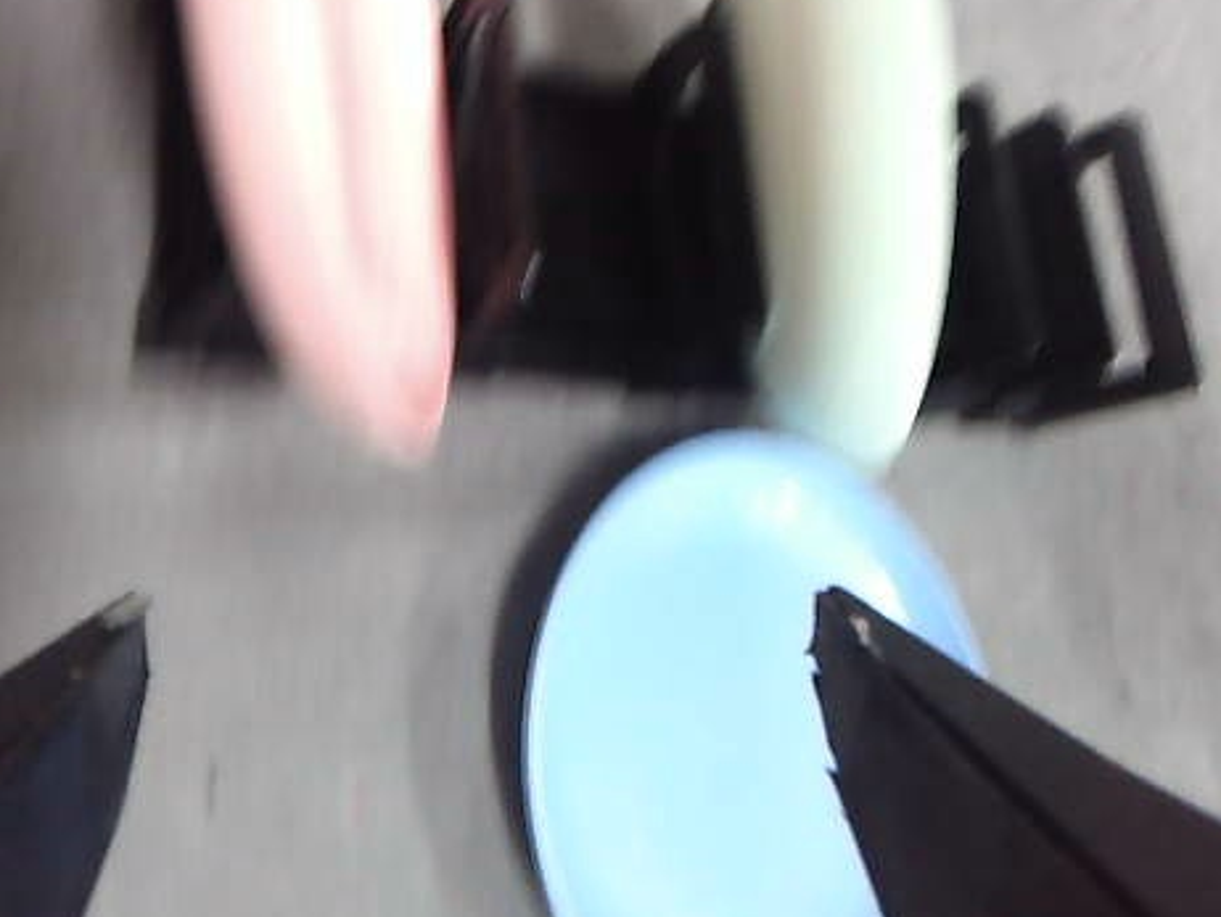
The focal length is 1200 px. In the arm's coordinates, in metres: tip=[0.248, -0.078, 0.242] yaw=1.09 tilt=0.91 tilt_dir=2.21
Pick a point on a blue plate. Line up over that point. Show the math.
Blue plate: pixel (693, 849)
Going straight down, the gripper lands at: (55, 789)
Gap right in the image ≈ 0.198 m
Gap up in the image ≈ -0.012 m
Image right, in the arm's axes = (cos(yaw), sin(yaw)) = (cos(1.09), sin(1.09)) = (0.462, 0.887)
Image up, in the arm's axes = (-sin(yaw), cos(yaw)) = (-0.887, 0.462)
Move = gap right × image right + gap up × image up = 0.198 × (0.462, 0.887) + (-0.012) × (-0.887, 0.462) = (0.102, 0.170) m
New position = tip + move = (0.248, -0.078) + (0.102, 0.170) = (0.350, 0.092) m
Distance to move = √(0.102² + 0.170²) = 0.198 m
Lined up before the move (within 0.02 m)? 0.198 ≥ 0.02, so no
